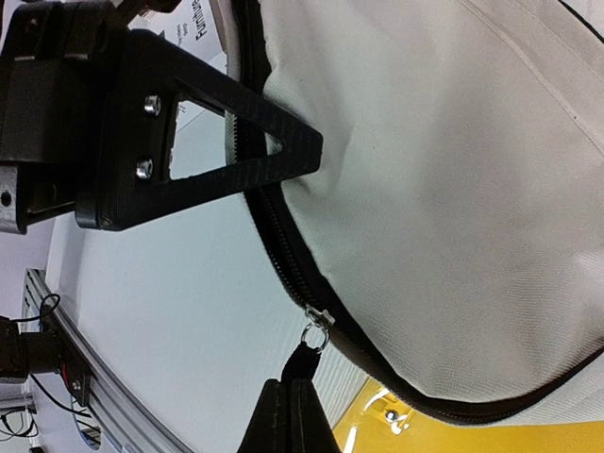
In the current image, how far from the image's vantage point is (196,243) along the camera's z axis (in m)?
0.279

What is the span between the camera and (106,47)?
70 millimetres

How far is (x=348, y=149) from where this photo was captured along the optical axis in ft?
0.568

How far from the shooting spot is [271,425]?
0.217 ft

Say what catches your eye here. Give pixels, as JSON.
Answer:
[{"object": "zipper", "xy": [272, 226]}]

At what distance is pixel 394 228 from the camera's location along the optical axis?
0.545ft

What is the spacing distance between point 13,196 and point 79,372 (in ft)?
1.318

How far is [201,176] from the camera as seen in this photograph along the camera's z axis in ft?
0.346

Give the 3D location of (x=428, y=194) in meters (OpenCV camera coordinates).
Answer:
(0.069, -0.017, 0.159)

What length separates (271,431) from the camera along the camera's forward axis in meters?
0.063

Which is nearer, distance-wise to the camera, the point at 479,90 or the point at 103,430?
the point at 479,90

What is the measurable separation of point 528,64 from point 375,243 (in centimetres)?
13.9

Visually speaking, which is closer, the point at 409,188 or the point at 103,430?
the point at 409,188

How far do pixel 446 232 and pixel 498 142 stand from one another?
0.185ft

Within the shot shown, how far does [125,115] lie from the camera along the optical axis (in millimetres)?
87

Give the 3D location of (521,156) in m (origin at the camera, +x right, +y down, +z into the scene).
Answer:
(0.116, -0.036, 0.136)

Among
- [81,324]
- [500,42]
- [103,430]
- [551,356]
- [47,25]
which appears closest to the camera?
[47,25]

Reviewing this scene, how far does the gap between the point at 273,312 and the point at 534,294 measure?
0.172 m
